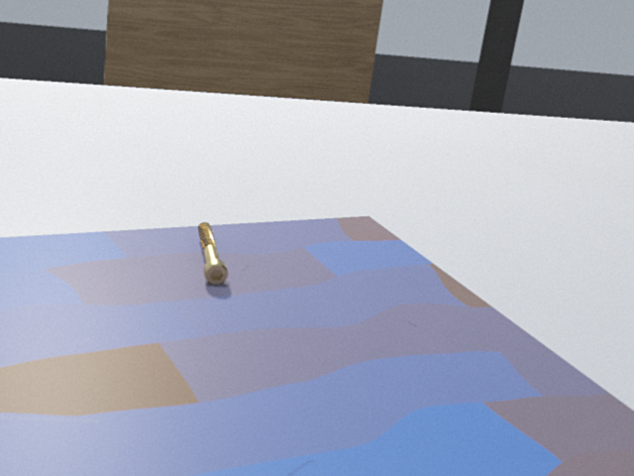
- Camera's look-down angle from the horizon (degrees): 21
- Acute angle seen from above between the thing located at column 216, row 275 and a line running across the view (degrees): 78
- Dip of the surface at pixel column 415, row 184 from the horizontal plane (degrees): 0
